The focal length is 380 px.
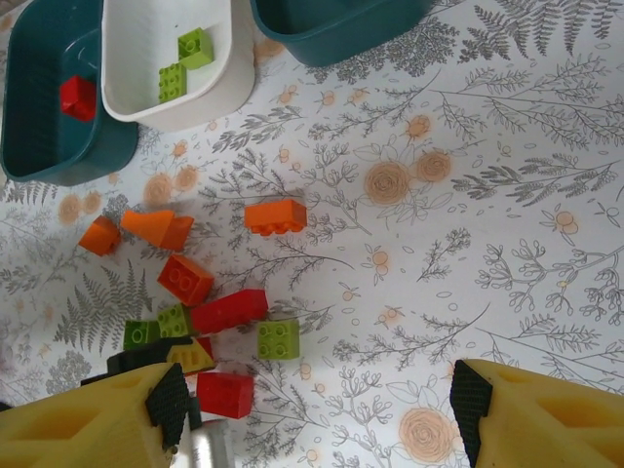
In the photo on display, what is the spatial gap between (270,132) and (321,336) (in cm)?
20.7

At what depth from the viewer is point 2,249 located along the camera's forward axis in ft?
1.72

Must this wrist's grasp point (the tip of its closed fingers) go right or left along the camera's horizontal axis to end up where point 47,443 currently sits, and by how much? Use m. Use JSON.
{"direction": "left", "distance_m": 0.042}

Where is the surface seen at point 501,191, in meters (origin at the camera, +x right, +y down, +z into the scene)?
(0.145, -0.033, 0.295)

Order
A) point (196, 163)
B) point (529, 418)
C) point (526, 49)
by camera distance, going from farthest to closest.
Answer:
point (196, 163)
point (526, 49)
point (529, 418)

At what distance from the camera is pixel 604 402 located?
0.07 meters

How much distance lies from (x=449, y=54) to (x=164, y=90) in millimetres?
311

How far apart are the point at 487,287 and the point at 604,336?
3.12 inches

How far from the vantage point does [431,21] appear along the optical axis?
1.115 feet

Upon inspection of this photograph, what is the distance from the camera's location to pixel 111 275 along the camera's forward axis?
1.433ft

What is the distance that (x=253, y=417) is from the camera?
1.118 ft

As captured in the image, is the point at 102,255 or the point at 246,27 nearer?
the point at 246,27

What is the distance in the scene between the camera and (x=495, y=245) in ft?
0.95

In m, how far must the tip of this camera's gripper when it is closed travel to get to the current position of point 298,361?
0.25

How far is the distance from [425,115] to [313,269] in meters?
0.17

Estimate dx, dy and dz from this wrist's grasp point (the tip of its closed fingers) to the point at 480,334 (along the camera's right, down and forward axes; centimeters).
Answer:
(12.3, 4.0, 19.0)

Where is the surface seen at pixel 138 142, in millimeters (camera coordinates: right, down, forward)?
(-212, -109, 455)

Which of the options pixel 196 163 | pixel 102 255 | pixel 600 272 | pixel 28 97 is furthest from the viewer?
pixel 28 97

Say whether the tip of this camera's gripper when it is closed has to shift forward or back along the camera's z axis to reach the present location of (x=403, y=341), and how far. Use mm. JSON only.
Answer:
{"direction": "forward", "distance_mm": 210}

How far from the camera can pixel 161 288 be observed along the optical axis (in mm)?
405

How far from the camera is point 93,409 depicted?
6.9cm

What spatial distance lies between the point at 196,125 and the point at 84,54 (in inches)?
9.78

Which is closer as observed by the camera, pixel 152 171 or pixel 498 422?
pixel 498 422

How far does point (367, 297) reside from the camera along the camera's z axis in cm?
32.1

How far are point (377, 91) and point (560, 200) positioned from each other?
0.18 meters

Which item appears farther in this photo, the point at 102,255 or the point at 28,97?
the point at 28,97

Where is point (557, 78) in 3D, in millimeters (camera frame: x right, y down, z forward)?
(189, -121, 293)
